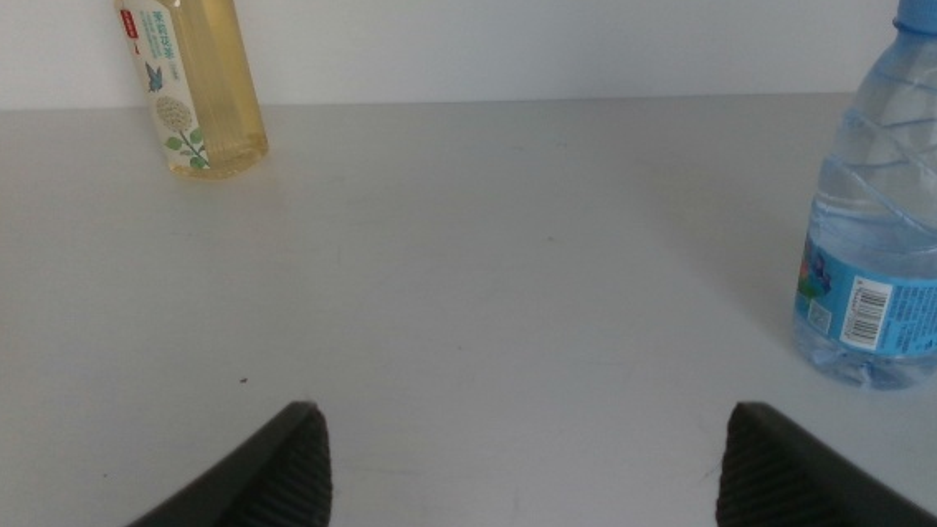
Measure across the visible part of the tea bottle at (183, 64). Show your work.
Real size ~ 7.1 cm
Edge pixels: (140, 79), (244, 45)
Size in the image = sqrt((244 - 140)**2 + (79 - 45)**2) = 109 px
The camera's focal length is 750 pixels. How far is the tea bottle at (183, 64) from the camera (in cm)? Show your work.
Distance from the camera = focal length * real size / size in the image = 750 * 7.1 / 109 = 48.9 cm
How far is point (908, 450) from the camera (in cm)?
30.1
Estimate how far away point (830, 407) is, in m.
0.32
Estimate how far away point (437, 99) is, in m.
0.63
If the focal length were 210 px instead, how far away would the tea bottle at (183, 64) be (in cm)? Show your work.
Distance from the camera = focal length * real size / size in the image = 210 * 7.1 / 109 = 13.7 cm
